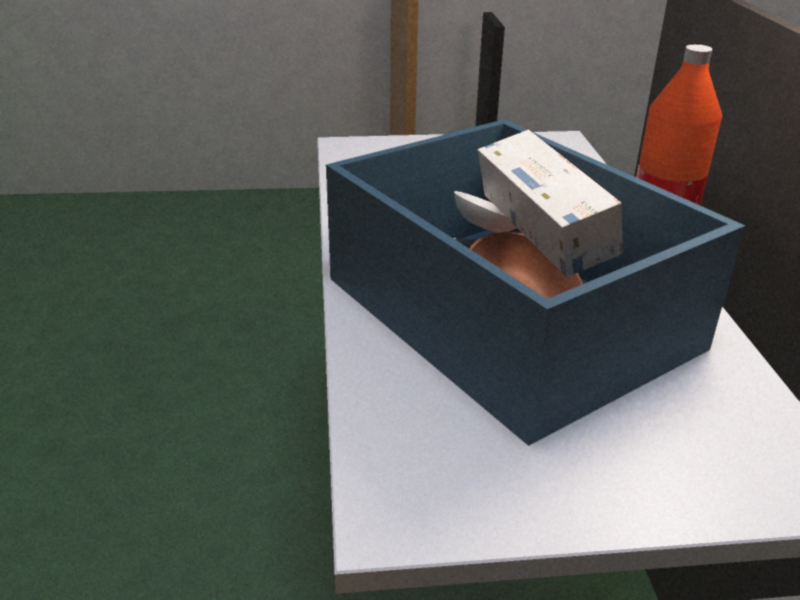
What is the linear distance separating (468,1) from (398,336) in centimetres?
231.4

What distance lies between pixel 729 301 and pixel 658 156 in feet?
1.333

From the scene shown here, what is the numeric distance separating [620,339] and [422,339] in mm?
230

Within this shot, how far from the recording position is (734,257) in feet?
2.920

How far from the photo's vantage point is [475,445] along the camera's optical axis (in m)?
0.816

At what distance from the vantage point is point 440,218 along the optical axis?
1143mm

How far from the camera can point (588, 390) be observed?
836 mm

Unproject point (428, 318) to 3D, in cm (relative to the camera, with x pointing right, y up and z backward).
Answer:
(3.3, -2.1, -90.4)

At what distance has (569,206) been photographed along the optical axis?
0.864 meters

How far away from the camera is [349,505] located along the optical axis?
745mm

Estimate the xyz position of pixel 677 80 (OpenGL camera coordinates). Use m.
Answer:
(0.342, 0.270, -0.971)

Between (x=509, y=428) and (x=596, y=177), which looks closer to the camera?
(x=509, y=428)

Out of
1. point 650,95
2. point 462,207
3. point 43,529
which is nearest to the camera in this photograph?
point 462,207

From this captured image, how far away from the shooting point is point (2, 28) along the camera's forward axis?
2880 mm

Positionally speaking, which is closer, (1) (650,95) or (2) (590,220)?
(2) (590,220)

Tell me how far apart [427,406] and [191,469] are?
123.4cm

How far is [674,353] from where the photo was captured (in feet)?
2.991
